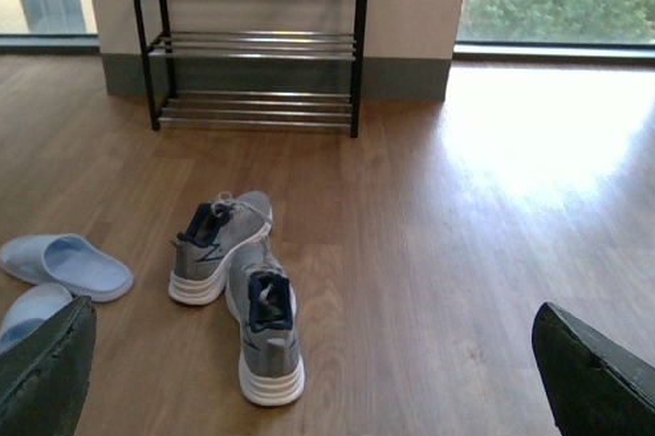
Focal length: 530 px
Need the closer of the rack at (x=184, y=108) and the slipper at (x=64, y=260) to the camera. The slipper
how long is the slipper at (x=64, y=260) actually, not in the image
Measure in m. 0.231 m
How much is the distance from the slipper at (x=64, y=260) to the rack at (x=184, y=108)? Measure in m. 0.718 m
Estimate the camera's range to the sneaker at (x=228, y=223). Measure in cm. 82.7 cm
